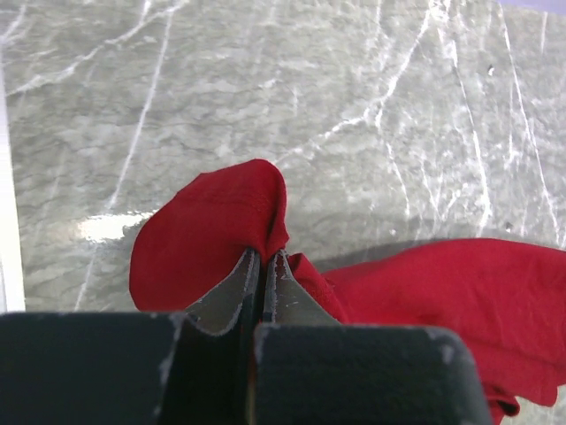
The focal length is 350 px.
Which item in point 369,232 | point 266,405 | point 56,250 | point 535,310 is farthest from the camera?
point 535,310

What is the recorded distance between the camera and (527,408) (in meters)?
0.423

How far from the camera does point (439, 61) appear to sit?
0.397 meters

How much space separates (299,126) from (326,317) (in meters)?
0.273

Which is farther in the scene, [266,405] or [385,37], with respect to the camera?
[385,37]

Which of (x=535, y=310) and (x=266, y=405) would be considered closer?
(x=266, y=405)

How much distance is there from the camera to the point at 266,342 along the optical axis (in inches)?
1.29

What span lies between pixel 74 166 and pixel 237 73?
155 millimetres

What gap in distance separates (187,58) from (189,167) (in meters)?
0.093

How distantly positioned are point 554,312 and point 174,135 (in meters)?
0.468

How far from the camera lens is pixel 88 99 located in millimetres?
264

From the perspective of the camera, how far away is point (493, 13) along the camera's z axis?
0.435 m

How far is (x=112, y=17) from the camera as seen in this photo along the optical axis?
0.272 metres

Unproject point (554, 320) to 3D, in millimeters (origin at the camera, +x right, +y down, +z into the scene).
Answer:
(326, 125, 408)

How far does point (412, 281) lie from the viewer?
1.086 ft

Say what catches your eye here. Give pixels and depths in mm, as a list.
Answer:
- red t-shirt (204,234): 166 mm
- grey marbled counter (354,80): 353 mm

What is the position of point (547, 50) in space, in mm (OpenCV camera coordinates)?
(367, -227, 473)

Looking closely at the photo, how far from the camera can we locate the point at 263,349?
3.1 cm
